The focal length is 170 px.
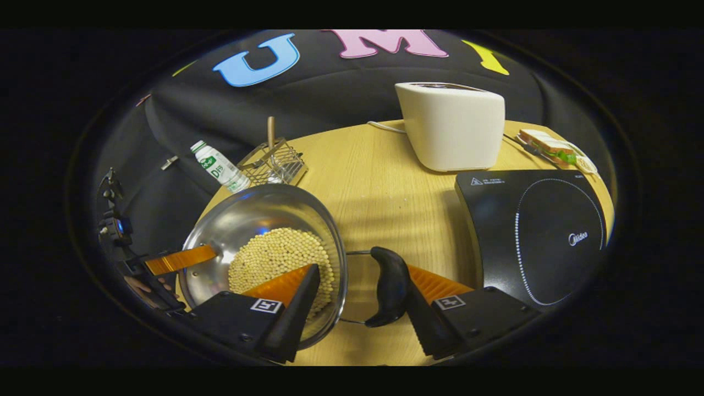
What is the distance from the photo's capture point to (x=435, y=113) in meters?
0.140

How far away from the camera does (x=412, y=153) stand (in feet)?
0.967

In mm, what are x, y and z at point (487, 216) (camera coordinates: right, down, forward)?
(134, 6, 122)

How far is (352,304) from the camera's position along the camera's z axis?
0.501 ft

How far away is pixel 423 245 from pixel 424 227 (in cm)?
2.8

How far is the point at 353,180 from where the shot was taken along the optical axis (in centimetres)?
28.6

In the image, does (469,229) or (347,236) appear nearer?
(469,229)

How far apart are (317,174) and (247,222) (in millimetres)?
179

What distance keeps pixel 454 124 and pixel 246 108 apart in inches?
26.71

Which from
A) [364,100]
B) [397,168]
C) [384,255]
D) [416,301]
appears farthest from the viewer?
[364,100]

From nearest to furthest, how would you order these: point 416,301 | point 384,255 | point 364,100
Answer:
point 416,301 → point 384,255 → point 364,100

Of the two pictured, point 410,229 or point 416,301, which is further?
point 410,229

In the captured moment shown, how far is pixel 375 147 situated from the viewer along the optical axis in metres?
0.343

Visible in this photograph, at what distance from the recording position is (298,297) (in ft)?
0.283

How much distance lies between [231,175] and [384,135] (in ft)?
1.265

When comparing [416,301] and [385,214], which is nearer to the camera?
[416,301]

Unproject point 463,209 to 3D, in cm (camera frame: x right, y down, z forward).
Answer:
(12.1, -0.2, 15.0)

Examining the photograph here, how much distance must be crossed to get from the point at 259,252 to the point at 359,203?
164 mm

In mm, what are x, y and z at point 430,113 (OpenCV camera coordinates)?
(93, -132, 144)

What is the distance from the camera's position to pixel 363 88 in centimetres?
40.5

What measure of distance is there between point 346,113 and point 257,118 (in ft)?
1.165

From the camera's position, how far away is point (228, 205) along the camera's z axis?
0.192 metres

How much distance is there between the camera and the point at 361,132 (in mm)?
420
